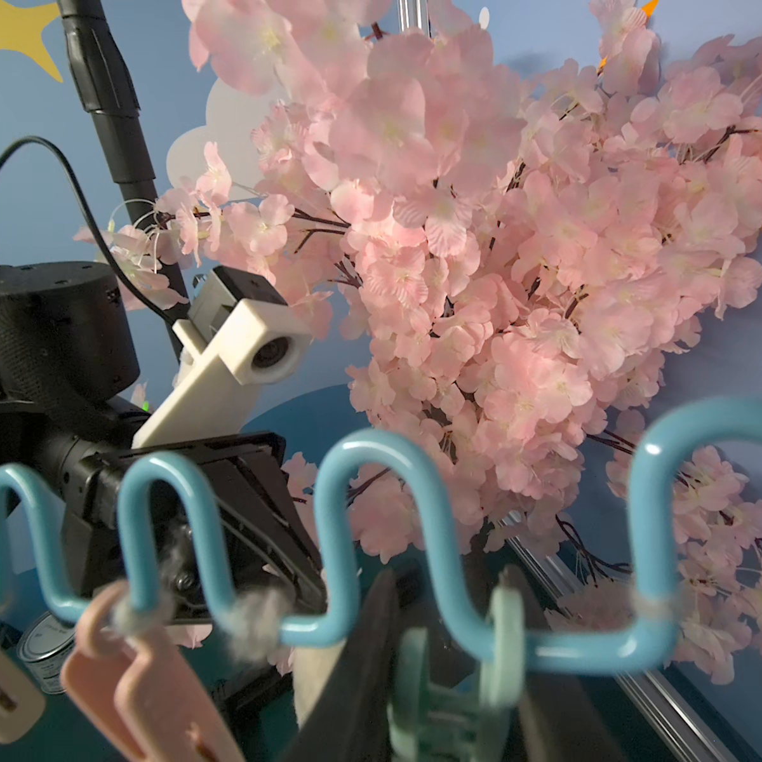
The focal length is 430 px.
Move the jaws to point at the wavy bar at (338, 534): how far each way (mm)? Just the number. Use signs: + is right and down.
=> [-22, -15]
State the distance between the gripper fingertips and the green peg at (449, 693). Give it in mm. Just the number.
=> 23
